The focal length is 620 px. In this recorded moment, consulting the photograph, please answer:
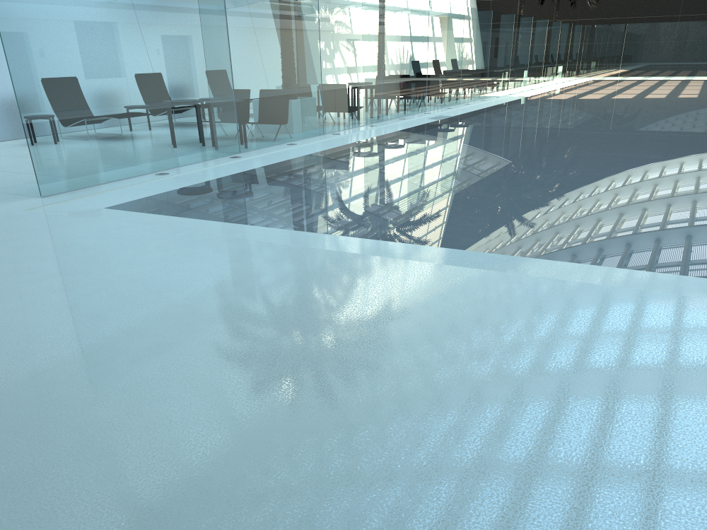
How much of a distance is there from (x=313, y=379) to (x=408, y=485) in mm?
970

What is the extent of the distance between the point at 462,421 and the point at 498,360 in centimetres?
66

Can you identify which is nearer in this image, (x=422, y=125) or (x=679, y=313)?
(x=679, y=313)

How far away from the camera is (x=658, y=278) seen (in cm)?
454

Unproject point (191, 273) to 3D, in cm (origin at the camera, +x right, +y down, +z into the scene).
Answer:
(-124, 7, 478)

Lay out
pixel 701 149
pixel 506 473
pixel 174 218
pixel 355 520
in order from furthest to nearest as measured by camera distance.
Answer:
1. pixel 701 149
2. pixel 174 218
3. pixel 506 473
4. pixel 355 520

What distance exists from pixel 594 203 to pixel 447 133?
6983 mm

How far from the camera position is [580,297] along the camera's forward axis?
4.10 meters

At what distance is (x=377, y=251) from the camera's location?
17.5 ft

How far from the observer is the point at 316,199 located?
7490 mm

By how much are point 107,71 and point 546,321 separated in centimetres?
699

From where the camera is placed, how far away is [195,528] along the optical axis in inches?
79.4

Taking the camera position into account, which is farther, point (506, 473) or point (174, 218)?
point (174, 218)

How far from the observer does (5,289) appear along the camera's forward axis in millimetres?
4507

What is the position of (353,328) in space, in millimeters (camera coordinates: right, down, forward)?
(2, 380, 3673)

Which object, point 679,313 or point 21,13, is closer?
point 679,313

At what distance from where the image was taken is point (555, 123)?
15.1 m

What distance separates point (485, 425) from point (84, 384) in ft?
6.53

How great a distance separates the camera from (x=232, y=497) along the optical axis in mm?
2179

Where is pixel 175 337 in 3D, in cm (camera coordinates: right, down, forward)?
(-105, 42, 361)

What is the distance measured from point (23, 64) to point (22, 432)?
6.05 meters

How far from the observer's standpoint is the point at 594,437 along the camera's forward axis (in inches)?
98.6

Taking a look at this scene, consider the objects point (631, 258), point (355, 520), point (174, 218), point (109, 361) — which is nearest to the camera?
point (355, 520)
